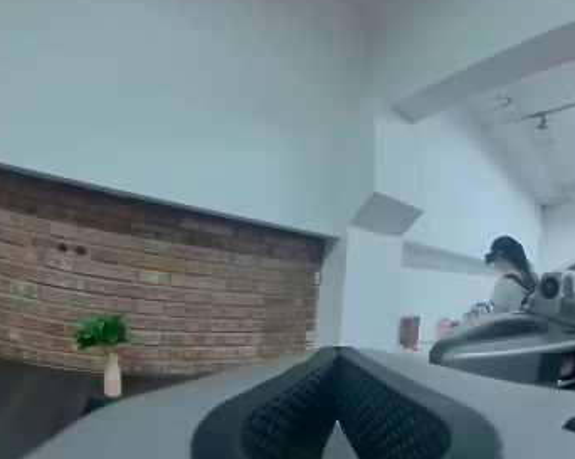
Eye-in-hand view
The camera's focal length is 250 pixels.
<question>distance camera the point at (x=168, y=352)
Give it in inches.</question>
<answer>37.7</answer>
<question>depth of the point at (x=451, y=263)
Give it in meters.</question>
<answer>1.917</answer>
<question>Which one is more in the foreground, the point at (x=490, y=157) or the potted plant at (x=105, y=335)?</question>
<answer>potted plant at (x=105, y=335)</answer>
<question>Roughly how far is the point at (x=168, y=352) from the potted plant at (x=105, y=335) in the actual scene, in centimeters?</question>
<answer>33.3</answer>
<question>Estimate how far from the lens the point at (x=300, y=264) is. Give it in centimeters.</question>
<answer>127.2</answer>
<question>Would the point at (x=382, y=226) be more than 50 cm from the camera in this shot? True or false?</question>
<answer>true</answer>
